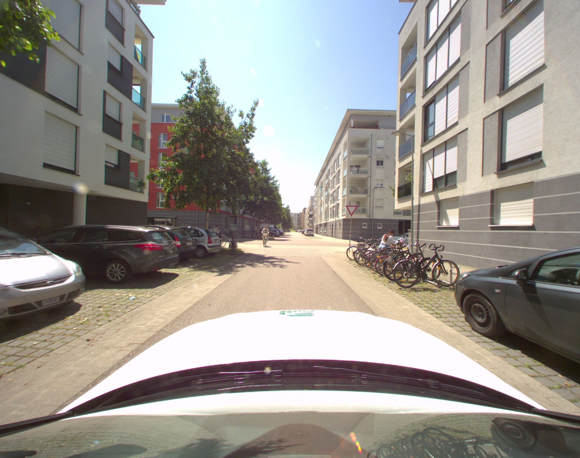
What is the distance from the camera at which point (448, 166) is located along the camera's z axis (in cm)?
1060

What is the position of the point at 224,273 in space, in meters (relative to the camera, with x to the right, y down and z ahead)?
(-2.37, 1.54, 7.43)

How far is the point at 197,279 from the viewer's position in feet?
21.6

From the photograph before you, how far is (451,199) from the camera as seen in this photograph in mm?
10278

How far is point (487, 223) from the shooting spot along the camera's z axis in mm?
8178

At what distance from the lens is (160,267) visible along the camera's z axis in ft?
19.5

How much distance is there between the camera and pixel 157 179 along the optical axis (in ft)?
37.4

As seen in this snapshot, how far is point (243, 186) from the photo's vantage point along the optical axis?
1337 centimetres

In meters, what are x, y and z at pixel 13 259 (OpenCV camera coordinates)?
(-4.48, 0.50, 3.47)

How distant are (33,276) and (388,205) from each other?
32.6m

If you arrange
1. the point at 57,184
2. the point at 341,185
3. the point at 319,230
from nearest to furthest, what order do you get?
the point at 57,184
the point at 341,185
the point at 319,230

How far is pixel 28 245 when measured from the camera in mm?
4095

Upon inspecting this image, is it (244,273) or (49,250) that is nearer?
(49,250)

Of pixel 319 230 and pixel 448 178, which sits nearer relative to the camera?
pixel 448 178

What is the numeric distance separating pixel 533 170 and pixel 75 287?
11.7 meters

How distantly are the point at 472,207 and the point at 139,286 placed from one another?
12008mm

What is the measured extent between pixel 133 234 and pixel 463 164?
41.3ft

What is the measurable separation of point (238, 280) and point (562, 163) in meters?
9.56

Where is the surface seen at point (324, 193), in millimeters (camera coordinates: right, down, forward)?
(7546, -8274, 53737)

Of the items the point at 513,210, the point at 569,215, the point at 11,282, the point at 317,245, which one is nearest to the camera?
the point at 11,282

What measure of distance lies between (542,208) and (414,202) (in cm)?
695

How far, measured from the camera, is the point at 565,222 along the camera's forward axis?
584cm

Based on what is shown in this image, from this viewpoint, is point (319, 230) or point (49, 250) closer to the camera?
point (49, 250)
